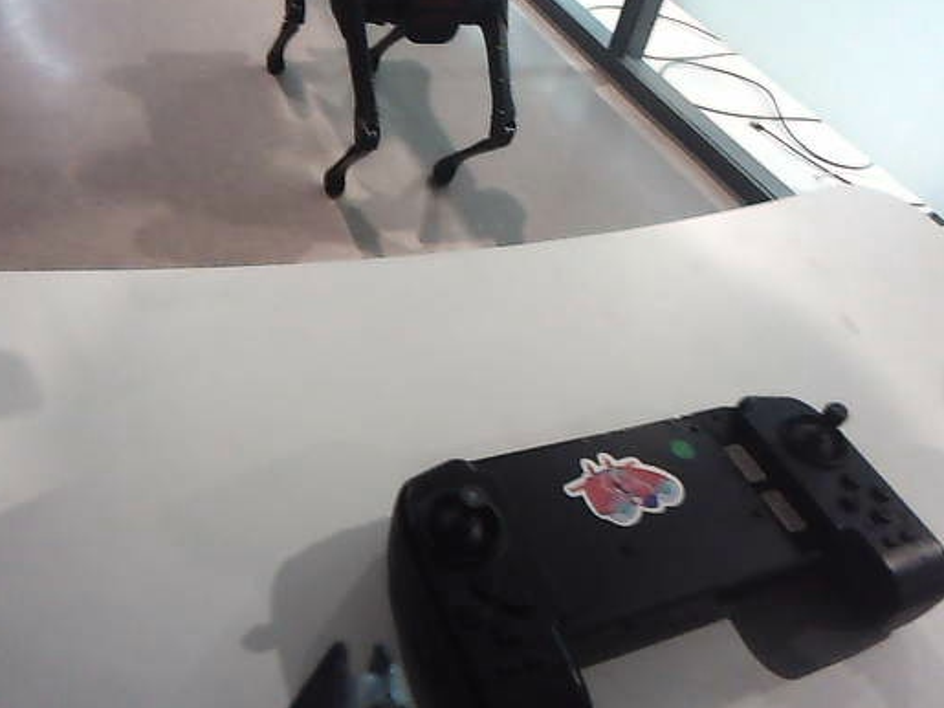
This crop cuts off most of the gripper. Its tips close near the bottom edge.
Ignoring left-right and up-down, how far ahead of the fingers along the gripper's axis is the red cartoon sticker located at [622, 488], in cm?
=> 21.8 centimetres ahead.
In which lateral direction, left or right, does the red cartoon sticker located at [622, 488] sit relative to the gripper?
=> That's right.
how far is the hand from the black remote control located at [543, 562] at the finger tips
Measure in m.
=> Distance is 0.230 metres.
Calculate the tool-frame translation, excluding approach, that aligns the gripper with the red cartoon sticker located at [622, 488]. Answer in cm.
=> It's 8.7 centimetres right and 14.8 centimetres down.
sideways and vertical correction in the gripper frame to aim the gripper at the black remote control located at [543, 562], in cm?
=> Move 4.9 centimetres right and 14.5 centimetres down.
